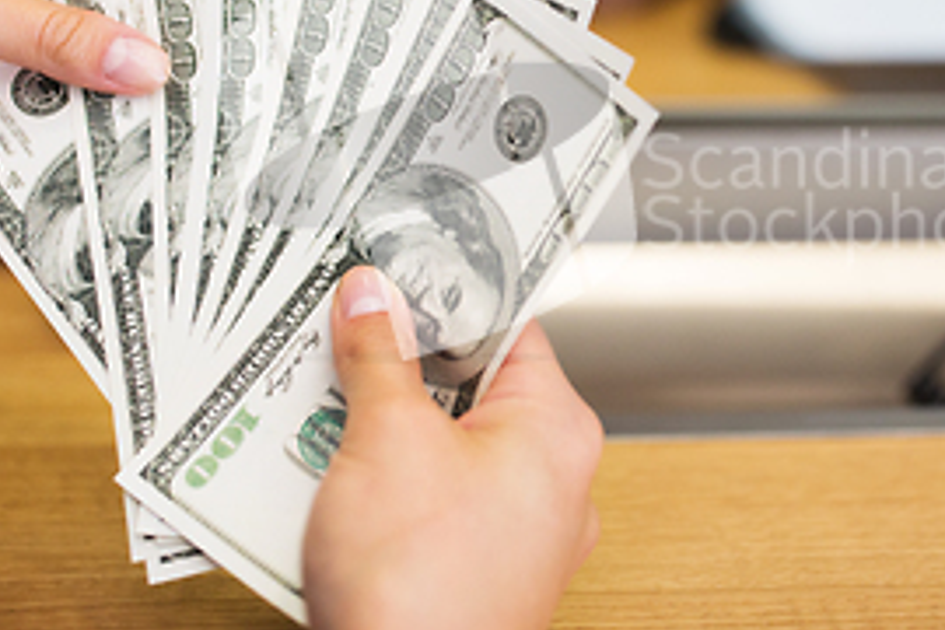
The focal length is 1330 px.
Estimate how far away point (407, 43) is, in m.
0.342
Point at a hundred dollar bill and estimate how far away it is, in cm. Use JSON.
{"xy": [442, 253], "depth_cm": 33.5}
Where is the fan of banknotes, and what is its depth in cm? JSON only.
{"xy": [285, 194], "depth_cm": 33.5}
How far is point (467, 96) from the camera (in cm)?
34.3
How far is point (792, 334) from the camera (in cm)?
49.4
